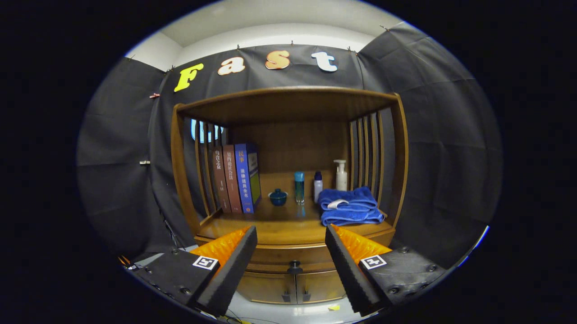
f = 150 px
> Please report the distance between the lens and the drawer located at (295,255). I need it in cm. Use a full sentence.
The estimated depth of the drawer located at (295,255) from the camera is 28 centimeters.
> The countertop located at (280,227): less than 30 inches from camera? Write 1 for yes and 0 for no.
1
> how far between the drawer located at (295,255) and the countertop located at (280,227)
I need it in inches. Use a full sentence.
The vector from the drawer located at (295,255) to the countertop located at (280,227) has a length of 4 inches.
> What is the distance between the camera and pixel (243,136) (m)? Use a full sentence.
From the viewpoint of this photo, pixel (243,136) is 0.62 meters away.
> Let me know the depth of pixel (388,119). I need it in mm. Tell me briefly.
The z-distance from the camera to pixel (388,119) is 823 millimeters.
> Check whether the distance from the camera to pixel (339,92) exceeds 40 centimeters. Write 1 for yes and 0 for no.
0
